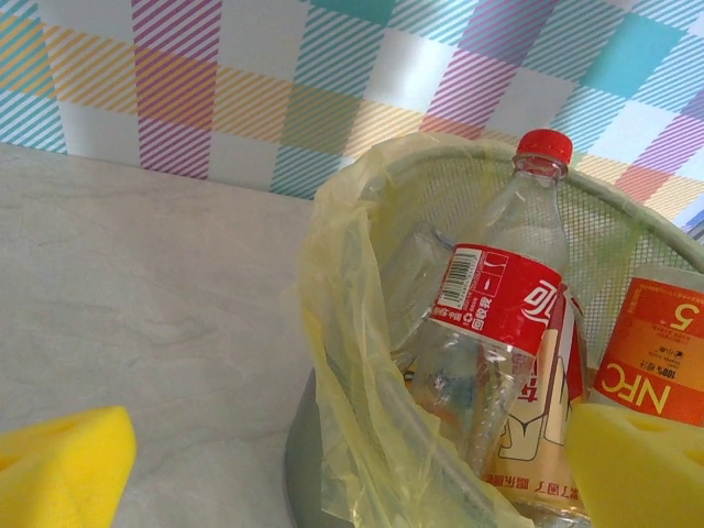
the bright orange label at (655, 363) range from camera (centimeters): 24
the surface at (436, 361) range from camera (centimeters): 24
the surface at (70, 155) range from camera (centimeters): 56
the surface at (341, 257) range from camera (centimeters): 18
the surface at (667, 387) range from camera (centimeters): 24
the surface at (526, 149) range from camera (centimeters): 25
